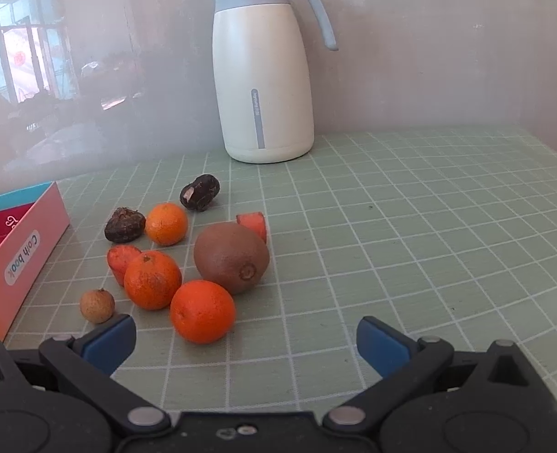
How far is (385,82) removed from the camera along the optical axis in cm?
50.1

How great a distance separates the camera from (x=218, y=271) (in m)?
0.211

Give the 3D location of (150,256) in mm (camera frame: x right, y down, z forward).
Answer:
(-85, 20, 215)

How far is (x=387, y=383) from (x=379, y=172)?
1.125 feet

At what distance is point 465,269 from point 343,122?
1.193ft

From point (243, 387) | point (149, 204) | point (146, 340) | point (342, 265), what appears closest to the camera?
point (243, 387)

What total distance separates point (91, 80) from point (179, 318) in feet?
1.525

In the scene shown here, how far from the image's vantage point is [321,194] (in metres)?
0.347

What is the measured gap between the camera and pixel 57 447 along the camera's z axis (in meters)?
0.039

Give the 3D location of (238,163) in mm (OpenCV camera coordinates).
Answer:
(-52, -82, 442)

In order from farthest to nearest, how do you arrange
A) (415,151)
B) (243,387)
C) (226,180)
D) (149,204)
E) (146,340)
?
(415,151), (226,180), (149,204), (146,340), (243,387)

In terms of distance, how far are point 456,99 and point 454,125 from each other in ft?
0.155

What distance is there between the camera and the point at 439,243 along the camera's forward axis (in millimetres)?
258

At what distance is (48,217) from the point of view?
0.967ft

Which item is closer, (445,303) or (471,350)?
(471,350)

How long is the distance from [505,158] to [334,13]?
0.327 m

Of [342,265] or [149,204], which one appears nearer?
[342,265]

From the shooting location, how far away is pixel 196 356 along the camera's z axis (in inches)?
7.32

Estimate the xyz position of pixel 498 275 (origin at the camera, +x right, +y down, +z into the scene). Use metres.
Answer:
(0.166, 0.035, 0.216)

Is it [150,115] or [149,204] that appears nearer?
[149,204]

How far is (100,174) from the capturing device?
46.4 centimetres

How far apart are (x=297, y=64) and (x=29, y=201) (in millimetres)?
363

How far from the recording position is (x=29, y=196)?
0.320 m
